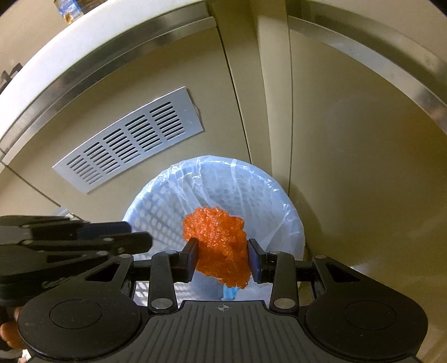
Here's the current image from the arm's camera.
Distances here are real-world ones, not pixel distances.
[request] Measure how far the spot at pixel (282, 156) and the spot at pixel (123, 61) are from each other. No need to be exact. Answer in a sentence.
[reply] Going straight from the spot at pixel (282, 156) to the spot at pixel (123, 61) covers 28 centimeters.
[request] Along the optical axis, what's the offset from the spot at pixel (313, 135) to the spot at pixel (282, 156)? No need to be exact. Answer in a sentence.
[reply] The difference in camera distance, the spot at pixel (282, 156) minus the spot at pixel (313, 135), is 14 centimeters.
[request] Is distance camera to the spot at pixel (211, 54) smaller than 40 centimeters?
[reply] yes
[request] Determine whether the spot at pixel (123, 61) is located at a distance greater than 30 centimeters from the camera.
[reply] no
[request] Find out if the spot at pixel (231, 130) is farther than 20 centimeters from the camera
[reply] yes
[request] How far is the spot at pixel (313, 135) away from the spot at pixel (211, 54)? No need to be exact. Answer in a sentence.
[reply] distance from the spot at pixel (313, 135) to the spot at pixel (211, 54) is roughly 15 centimeters
